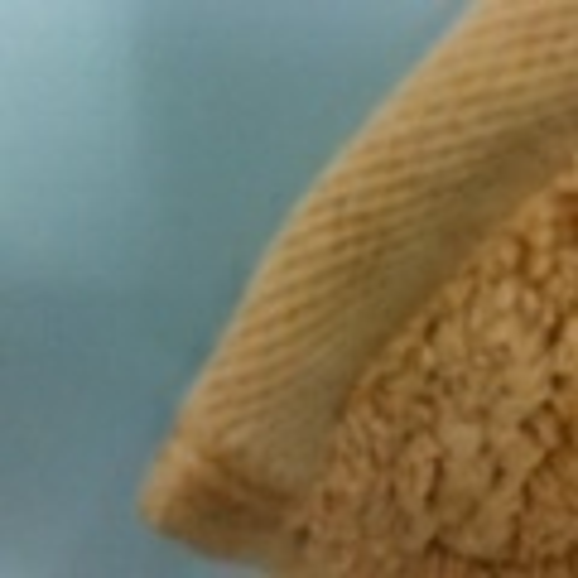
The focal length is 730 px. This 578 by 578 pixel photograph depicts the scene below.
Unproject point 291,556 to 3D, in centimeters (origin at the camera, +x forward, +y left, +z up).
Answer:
(6.1, 0.2, -2.0)

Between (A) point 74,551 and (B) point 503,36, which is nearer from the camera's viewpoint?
(B) point 503,36

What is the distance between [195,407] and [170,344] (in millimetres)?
13

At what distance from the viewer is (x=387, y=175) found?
5.0 centimetres

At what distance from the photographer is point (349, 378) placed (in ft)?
0.185

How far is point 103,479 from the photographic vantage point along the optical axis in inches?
2.62

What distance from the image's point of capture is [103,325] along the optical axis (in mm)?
61

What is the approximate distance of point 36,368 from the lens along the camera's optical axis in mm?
62

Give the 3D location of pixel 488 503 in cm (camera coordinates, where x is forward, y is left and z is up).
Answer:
(6.0, -1.4, -1.6)

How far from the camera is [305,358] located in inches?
2.07

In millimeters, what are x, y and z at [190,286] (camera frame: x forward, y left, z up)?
(60, 10, 2)

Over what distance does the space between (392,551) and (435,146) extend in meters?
0.034

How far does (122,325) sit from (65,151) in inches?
0.57

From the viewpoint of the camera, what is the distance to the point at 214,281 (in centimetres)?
6.0

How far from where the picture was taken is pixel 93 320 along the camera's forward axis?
0.061 m

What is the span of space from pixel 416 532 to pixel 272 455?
17 millimetres

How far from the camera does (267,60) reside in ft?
0.183
